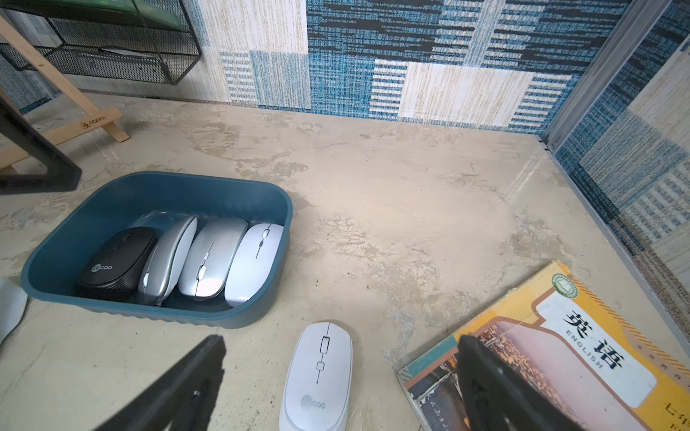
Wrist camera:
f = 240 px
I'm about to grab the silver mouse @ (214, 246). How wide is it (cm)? 5.4 centimetres
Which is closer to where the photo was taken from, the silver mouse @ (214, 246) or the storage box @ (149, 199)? The silver mouse
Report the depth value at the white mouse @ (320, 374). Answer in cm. 21.7 centimetres
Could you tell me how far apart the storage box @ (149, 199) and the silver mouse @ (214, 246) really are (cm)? 13.7 centimetres
